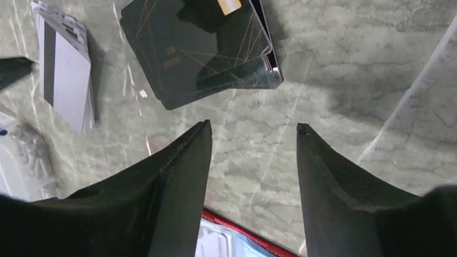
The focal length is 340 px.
Give the lateral move that would center the gripper on the black VIP card at [190, 23]. Report lengths in centimetres.

Left 3.1cm.

